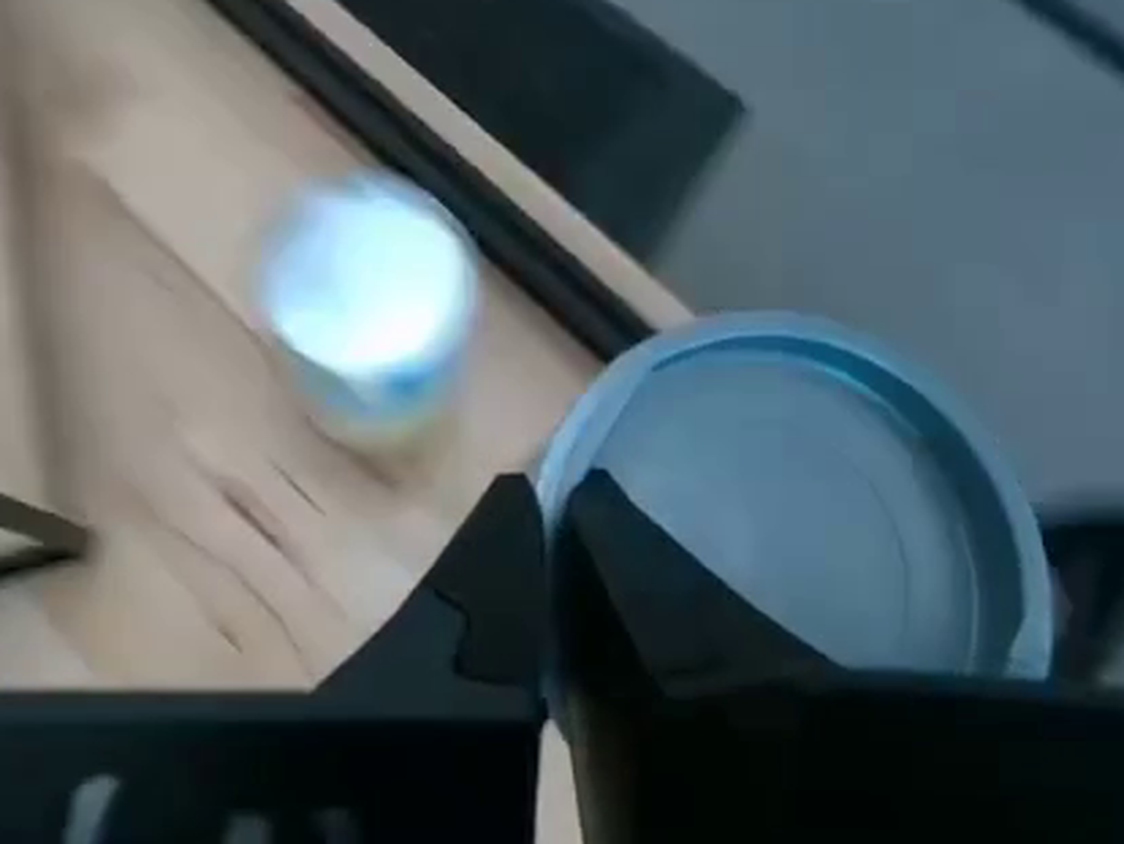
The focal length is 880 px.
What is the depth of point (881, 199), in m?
1.137
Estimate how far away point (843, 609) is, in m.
0.112
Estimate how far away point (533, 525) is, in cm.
8.7
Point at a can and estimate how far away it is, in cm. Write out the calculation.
Pixel: (370, 253)
Endpoints: (261, 310), (473, 310)
Size in the image = 473 - 261 = 212 px
Real size ~ 6.5 cm
Distance = focal length * real size / size in the image = 880 * 6.5 / 212 = 27.0 cm
